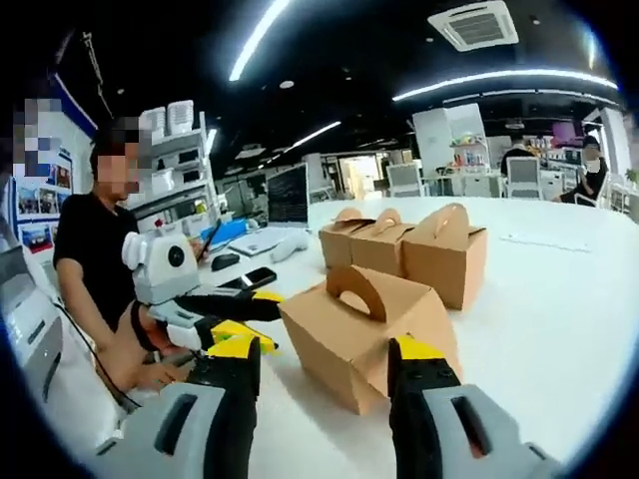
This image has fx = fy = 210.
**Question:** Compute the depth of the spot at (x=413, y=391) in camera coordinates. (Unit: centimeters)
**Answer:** 5.5 cm.

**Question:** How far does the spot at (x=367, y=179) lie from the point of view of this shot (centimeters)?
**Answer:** 568.9 cm.

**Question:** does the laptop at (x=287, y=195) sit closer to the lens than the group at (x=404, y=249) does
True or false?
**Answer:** False.

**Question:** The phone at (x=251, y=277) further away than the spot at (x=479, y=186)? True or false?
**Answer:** False.

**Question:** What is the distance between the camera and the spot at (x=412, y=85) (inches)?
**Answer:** 116.9 in.

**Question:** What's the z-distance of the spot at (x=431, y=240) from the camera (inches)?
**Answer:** 9.2 in.

